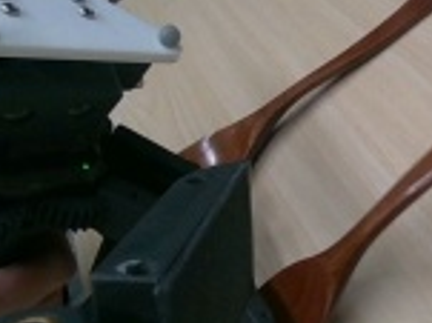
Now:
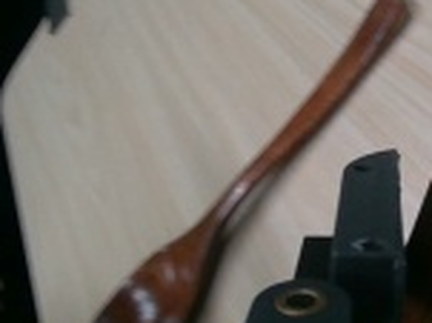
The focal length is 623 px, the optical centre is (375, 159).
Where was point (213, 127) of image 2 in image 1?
[271, 61]
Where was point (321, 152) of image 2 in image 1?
[368, 73]
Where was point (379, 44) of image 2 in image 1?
[426, 6]
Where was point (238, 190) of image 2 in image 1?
[298, 89]
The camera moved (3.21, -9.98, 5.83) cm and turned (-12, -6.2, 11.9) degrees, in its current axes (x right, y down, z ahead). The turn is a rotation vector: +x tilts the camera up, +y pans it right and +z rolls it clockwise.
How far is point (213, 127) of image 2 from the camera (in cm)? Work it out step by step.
Same point in image 1: (271, 61)
Lens distortion: small
Without the rotation = (271, 61) rotated by (12, 6.2, -11.9) degrees = (303, -58)
Shift in y = -58 - 127 = -185 px
Pixels from centre = -58 - 159 = -217 px
Depth = (focal length * move down - pixels from centre * move ahead) / shift = (623 * (-9.98) - (-217) * 5.83) / (-185) = (-6217.54 - (-1265.11)) / (-185) = -4952.43 / (-185) = 26.8 cm
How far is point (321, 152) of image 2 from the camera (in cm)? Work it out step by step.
Same point in image 1: (368, 73)
Lens distortion: small
Without the rotation = (368, 73) rotated by (12, 6.2, -11.9) degrees = (404, -69)
Shift in y = -69 - 152 = -221 px
Pixels from centre = -69 - 159 = -228 px
Depth = (focal length * move down - pixels from centre * move ahead) / shift = (623 * (-9.98) - (-228) * 5.83) / (-221) = (-6217.54 - (-1329.24)) / (-221) = -4888.3 / (-221) = 22.1 cm
